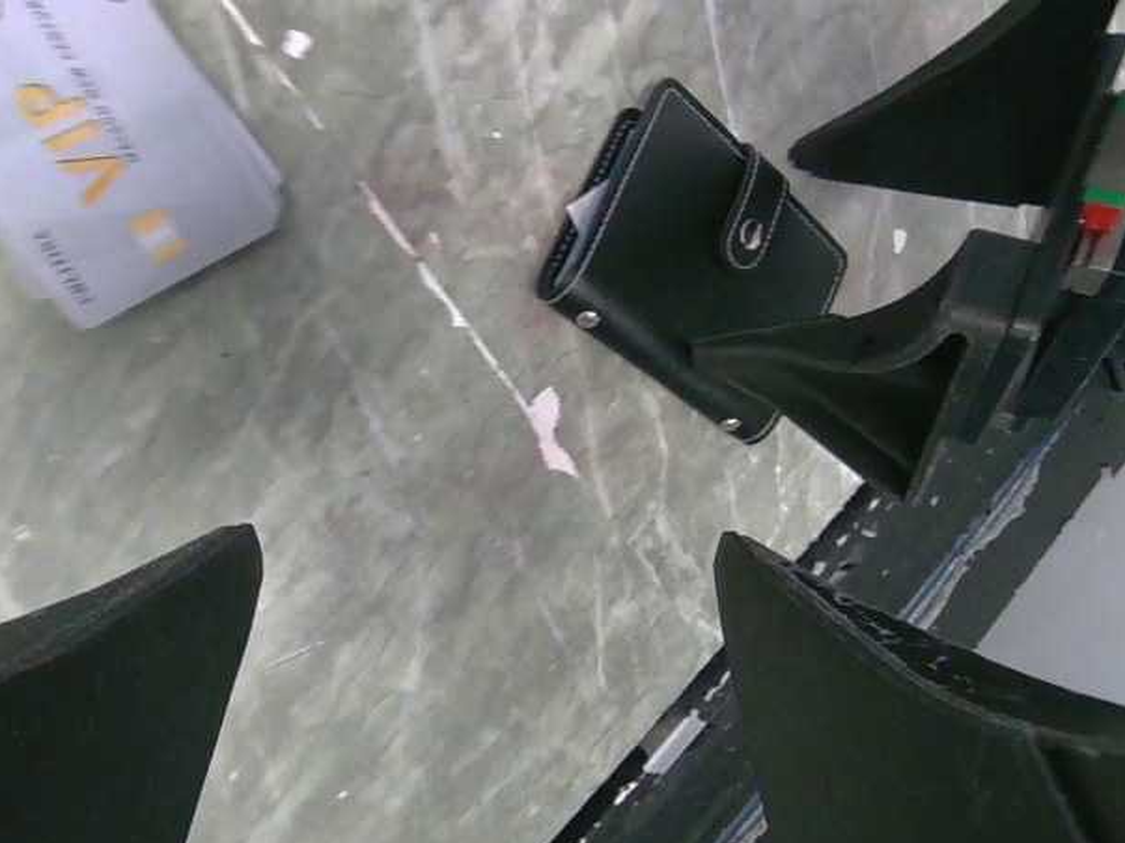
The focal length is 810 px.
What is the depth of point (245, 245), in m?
0.20
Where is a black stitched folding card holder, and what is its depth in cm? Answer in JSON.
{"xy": [691, 260], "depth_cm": 26.0}
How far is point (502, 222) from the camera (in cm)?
24.5
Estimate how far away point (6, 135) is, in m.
0.17
